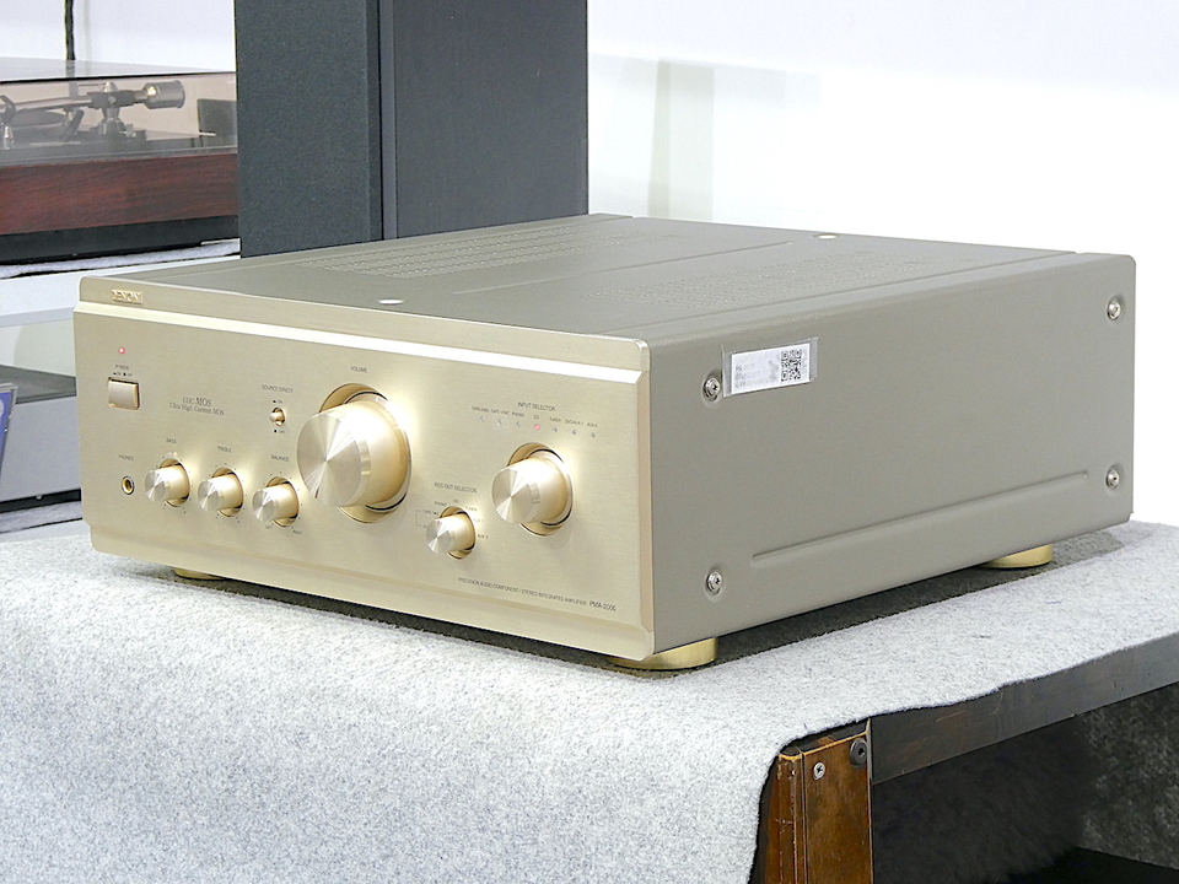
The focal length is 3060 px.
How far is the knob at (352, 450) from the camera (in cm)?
156.4
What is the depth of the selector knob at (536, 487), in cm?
148.3
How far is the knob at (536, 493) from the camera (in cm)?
148.3
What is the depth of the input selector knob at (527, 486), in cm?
148.3
